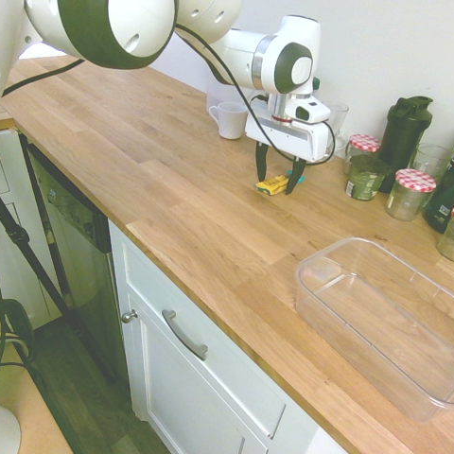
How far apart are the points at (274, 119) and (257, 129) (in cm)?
6.6
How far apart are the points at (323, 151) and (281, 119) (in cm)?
10.9
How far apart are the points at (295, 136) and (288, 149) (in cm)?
3.3
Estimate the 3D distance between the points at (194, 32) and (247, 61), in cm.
19.9
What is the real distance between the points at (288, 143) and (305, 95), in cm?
10.1
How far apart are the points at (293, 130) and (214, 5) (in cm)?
37.4
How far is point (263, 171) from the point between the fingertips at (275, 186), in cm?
4.7
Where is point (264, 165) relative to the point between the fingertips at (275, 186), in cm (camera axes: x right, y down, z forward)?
-2.6, -5.1, 0.1
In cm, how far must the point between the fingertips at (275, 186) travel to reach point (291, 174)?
6.9
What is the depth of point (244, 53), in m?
0.635
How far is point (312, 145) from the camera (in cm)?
73.0
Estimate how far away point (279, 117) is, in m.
0.755
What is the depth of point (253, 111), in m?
0.815
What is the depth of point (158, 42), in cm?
31.8
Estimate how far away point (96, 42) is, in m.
0.290
